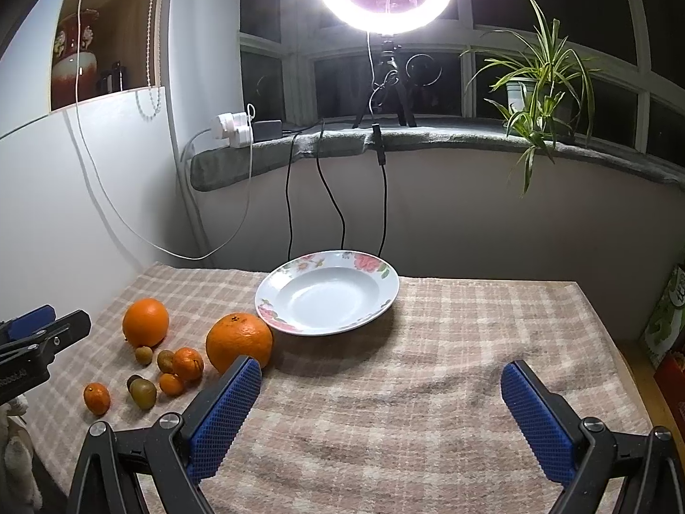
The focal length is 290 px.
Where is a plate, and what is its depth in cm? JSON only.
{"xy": [322, 293], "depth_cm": 38.0}
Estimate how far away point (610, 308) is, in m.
0.515
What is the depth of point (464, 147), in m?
0.421
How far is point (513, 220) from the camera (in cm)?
47.1
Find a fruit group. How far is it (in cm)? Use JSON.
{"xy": [238, 334], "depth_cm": 25.2}
